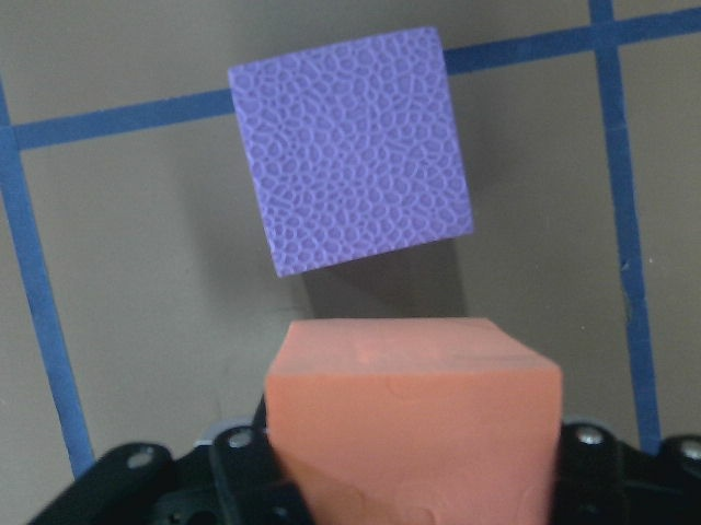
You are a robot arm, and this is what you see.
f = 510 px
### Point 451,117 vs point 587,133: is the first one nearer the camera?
yep

